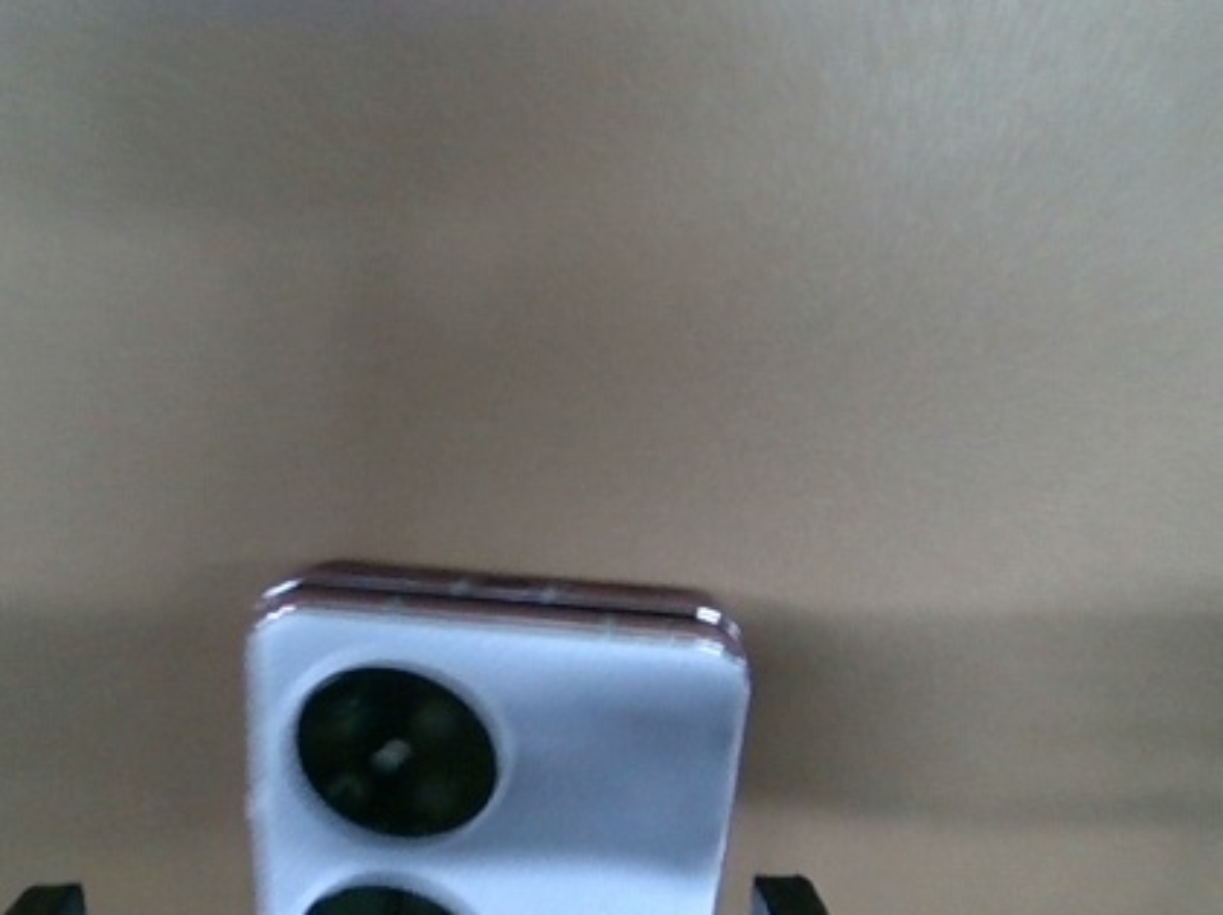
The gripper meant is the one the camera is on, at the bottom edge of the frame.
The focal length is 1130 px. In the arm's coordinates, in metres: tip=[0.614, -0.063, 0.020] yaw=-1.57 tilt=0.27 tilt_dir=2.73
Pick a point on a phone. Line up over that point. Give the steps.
Phone: pixel (495, 835)
Where the gripper would land: (440, 816)
Gap right in the image ≈ 0.009 m
Gap up in the image ≈ -0.004 m
Image right, in the arm's axes = (cos(yaw), sin(yaw)) = (cos(-1.57), sin(-1.57)) = (0.001, -1.000)
Image up, in the arm's axes = (-sin(yaw), cos(yaw)) = (1.000, 0.001)
Move = gap right × image right + gap up × image up = 0.009 × (0.001, -1.000) + (-0.004) × (1.000, 0.001) = (-0.004, -0.009) m
Target = tip + move = (0.614, -0.063) + (-0.004, -0.009) = (0.610, -0.072) m
Length of the move = √((-0.004)² + (-0.009)²) = 0.010 m
Already lined up (within 0.02 m)? 0.010 < 0.02, so yes
